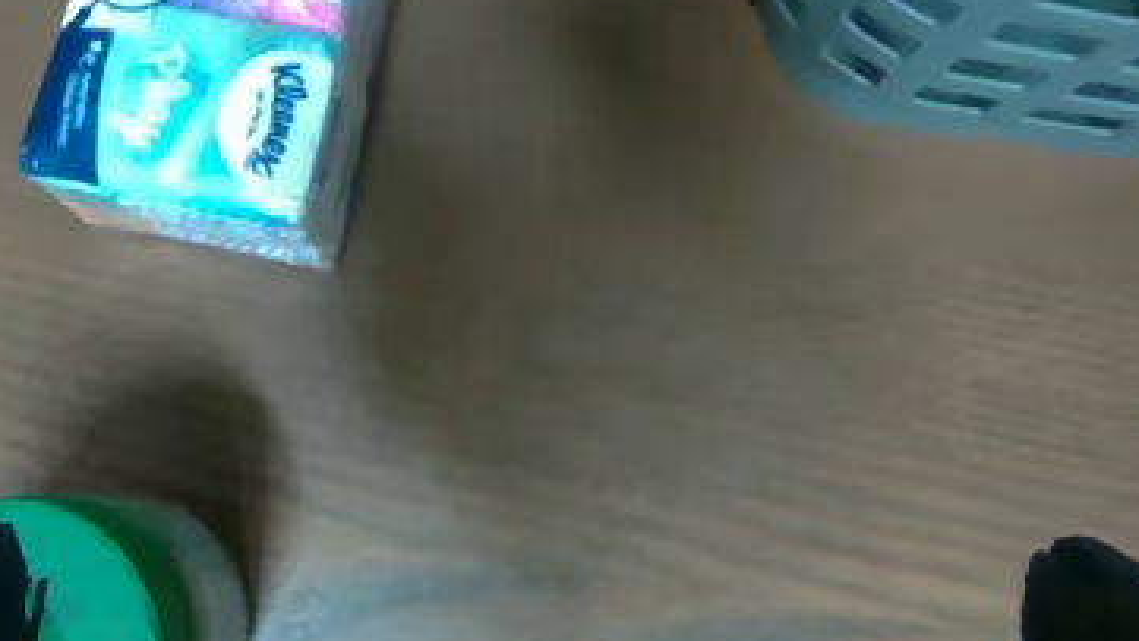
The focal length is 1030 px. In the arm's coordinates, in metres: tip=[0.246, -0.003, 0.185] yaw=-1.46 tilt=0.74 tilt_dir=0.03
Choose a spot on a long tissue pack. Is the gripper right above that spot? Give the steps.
Long tissue pack: at (190, 143)
Spot straight below the gripper: (472, 541)
Error right in the image ≈ -0.074 m
Error up in the image ≈ 0.096 m
Image right, in the arm's axes = (cos(yaw), sin(yaw)) = (cos(-1.46), sin(-1.46)) = (0.111, -0.994)
Image up, in the arm's axes = (-sin(yaw), cos(yaw)) = (0.994, 0.111)
Move = error right × image right + error up × image up = -0.074 × (0.111, -0.994) + 0.096 × (0.994, 0.111) = (0.087, 0.084) m
Goal = tip + move = (0.246, -0.003) + (0.087, 0.084) = (0.333, 0.081) m
Length of the move = √(0.087² + 0.084²) = 0.121 m
Lined up (within 0.02 m)? 0.121 ≥ 0.02, so no
